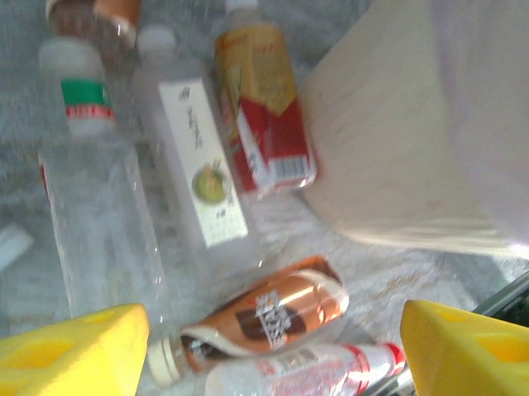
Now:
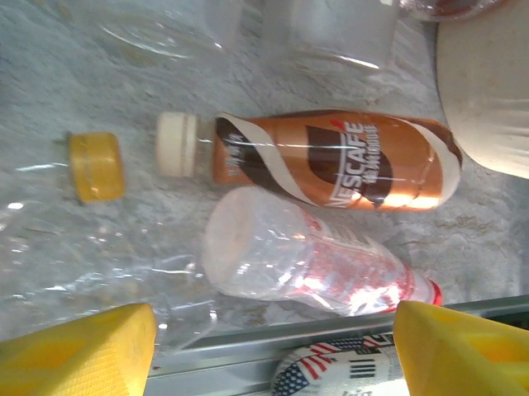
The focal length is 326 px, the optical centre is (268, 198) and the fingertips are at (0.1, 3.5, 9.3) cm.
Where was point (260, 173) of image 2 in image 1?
[220, 355]
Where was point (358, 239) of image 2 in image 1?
[307, 358]
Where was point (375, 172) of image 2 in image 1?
[288, 319]
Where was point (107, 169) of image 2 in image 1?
out of view
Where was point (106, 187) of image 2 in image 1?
out of view
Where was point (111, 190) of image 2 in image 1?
out of view
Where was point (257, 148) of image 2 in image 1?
[210, 342]
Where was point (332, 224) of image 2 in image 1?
[285, 355]
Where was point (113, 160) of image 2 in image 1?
out of view
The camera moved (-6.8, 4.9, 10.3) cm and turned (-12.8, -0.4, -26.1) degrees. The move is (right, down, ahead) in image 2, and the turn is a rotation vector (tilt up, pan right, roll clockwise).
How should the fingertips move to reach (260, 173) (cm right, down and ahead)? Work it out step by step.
Same point in image 1: (220, 355)
Lens distortion: small
Corrected for the turn = (220, 355) rotated by (12.8, 0.4, 26.1) degrees = (181, 242)
Parallax in x = 181 - 260 = -79 px
Pixels from centre = 181 - 268 = -87 px
Depth = (focal length * move right - pixels from centre * move ahead) / parallax = (326 * (-6.8) - (-87) * 10.3) / (-79) = (-2216.8 - (-896.1)) / (-79) = -1320.7 / (-79) = 16.7 cm
Right of the camera = (x - centre x) * depth / focal length = (260 - 268) * 16.7 / 326 = -0.4 cm
Down from the camera = (y - centre y) * depth / focal length = (173 - 198) * 16.7 / 326 = -1.3 cm
From the fingertips = (right, down, depth) - fingertips = (-0.4, -1.3, 16.7) - (0.1, 3.5, 9.3) = (-0.5, -4.8, 7.4) cm
Would the fingertips close on that exact spot? no
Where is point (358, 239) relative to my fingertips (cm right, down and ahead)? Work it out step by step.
Same point in image 1: (307, 358)
Lens distortion: small
Corrected for the turn = (307, 358) rotated by (12.8, 0.4, 26.1) degrees = (253, 279)
Parallax in x = 253 - 358 = -105 px
Pixels from centre = 253 - 268 = -15 px
Depth = (focal length * move right - pixels from centre * move ahead) / parallax = (326 * (-6.8) - (-15) * 10.3) / (-105) = (-2216.8 - (-154.5)) / (-105) = -2062.3 / (-105) = 19.6 cm
Right of the camera = (x - centre x) * depth / focal length = (358 - 268) * 19.6 / 326 = 5.4 cm
Down from the camera = (y - centre y) * depth / focal length = (239 - 198) * 19.6 / 326 = 2.5 cm
From the fingertips = (right, down, depth) - fingertips = (5.4, 2.5, 19.6) - (0.1, 3.5, 9.3) = (5.3, -1.0, 10.3) cm
Would the fingertips close on that exact spot? no
